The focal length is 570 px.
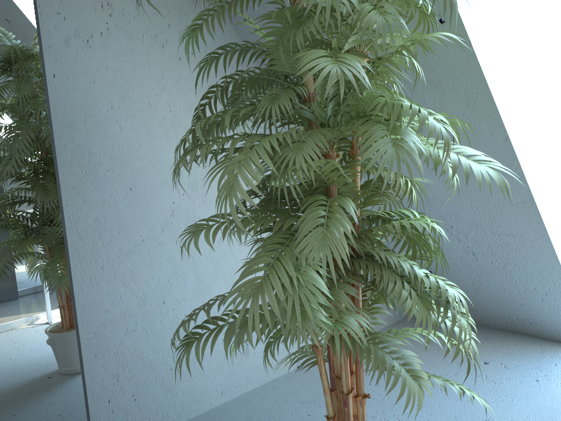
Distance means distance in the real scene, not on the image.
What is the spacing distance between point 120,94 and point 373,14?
138 centimetres

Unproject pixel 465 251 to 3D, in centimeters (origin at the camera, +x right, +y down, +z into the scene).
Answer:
(98, 21, 300)

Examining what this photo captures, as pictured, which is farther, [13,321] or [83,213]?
[83,213]

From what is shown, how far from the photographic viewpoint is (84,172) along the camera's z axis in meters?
2.25

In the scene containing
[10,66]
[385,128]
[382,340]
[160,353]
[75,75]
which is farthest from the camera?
[160,353]

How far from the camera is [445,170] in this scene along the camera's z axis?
1.35 meters

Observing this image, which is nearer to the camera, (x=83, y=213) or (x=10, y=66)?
(x=10, y=66)

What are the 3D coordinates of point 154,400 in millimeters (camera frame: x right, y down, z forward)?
(-547, 824, 2507)

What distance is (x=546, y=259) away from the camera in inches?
106

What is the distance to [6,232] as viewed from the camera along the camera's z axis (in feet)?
6.85

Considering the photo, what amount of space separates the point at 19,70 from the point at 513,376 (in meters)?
2.54

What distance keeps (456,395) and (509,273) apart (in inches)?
28.0

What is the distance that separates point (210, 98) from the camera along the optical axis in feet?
5.45

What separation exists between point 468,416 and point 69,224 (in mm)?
1821

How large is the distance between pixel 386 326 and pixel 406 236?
197 cm

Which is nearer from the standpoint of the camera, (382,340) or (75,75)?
(382,340)

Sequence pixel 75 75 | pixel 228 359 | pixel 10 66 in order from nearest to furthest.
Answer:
pixel 10 66 → pixel 75 75 → pixel 228 359

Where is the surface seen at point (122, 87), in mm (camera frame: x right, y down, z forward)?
(-647, -505, 2349)

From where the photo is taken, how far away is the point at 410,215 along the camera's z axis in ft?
5.41

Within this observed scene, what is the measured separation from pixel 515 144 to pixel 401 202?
0.70 meters

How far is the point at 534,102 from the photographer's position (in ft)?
7.92

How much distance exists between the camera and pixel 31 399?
85.6 inches

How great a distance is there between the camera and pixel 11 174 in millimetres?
2091
